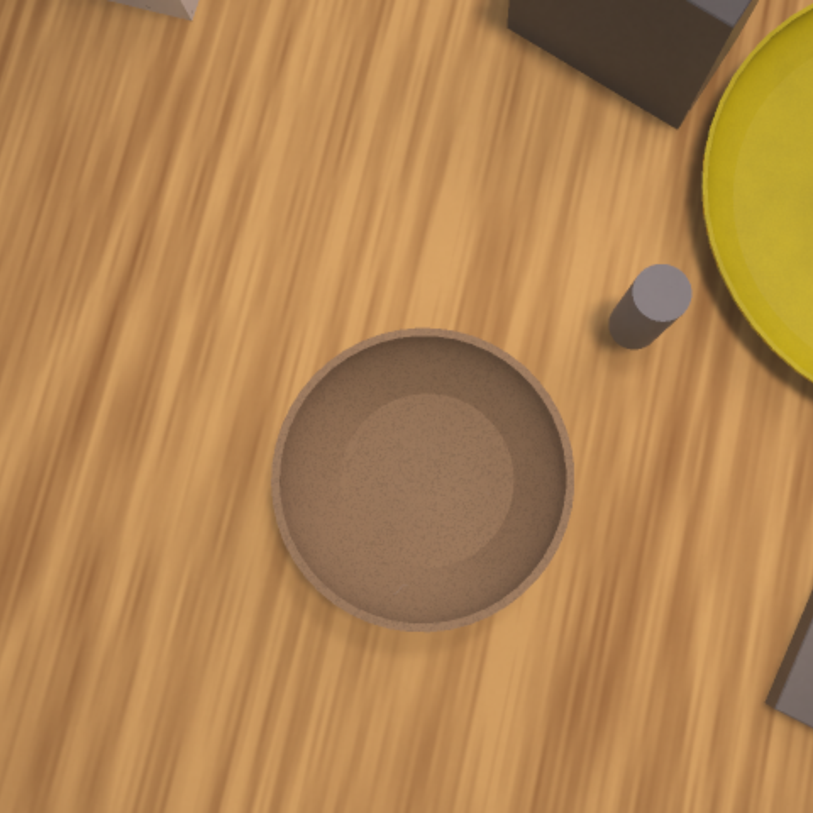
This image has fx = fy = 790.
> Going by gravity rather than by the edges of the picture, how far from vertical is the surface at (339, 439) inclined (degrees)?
46°.
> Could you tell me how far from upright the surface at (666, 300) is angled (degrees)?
90°.
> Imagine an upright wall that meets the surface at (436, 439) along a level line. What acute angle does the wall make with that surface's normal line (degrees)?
0°.
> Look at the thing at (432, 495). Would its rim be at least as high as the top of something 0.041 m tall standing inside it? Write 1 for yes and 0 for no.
0
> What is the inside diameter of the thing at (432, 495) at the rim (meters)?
0.101 m.
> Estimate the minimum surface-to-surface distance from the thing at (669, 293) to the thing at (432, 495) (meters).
0.041 m.
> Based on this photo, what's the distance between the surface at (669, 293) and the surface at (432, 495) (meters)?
0.115 m.
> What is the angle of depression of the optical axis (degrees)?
81°.
